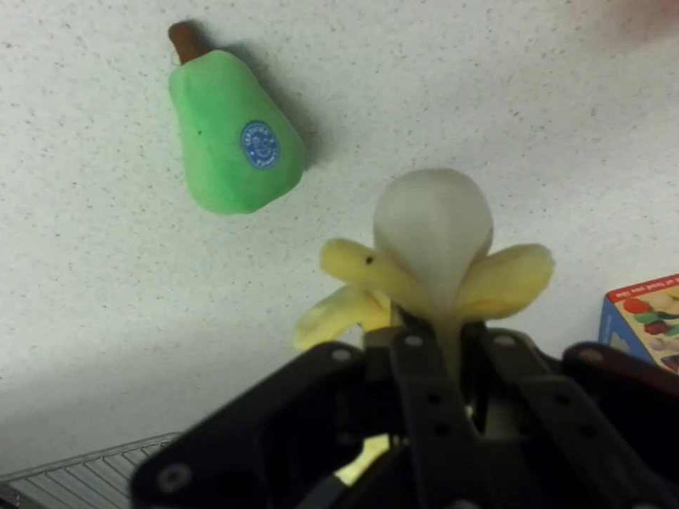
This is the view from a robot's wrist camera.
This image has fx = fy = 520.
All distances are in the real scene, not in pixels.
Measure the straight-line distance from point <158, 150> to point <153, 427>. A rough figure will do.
roughly 313 millimetres
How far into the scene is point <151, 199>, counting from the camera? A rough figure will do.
Around 331 millimetres.
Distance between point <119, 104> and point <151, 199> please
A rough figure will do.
It comes to 66 millimetres.
